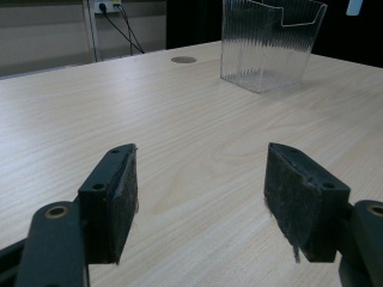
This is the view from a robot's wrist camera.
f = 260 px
From where the picture was taken, the surface at [353, 80] is about 16.3 inches away.
Going straight from the holder @ [269, 45] to the surface at [93, 44] covers 57.5 inches.
The surface at [180, 168] is at a depth of 8.3 inches.
The depth of the holder @ [269, 45] is 12.4 inches.
